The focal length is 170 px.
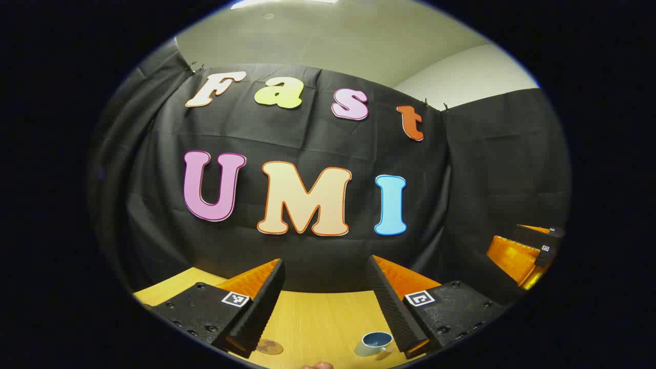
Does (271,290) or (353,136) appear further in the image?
(353,136)

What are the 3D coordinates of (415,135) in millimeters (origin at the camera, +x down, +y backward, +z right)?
(-308, -706, 447)

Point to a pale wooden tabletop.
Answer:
[318, 318]

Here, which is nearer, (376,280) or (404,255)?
(376,280)

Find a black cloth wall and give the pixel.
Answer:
[487, 169]

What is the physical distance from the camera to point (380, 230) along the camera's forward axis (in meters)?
0.620

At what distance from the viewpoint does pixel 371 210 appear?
62.7 centimetres

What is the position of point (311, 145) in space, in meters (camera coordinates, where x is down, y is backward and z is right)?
(-0.190, -0.621, -0.062)

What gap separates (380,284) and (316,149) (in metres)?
0.588

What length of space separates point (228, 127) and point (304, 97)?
363 mm

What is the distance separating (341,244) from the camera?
0.595 meters

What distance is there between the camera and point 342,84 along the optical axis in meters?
0.686

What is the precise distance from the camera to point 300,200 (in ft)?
1.923

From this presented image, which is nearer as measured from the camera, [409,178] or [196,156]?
[196,156]

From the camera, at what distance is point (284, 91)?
0.614 metres

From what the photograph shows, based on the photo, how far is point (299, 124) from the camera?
61.7 cm

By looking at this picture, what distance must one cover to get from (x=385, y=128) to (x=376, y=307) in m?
0.875

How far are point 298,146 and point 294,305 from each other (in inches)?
27.13

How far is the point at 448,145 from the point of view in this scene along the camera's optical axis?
0.717m
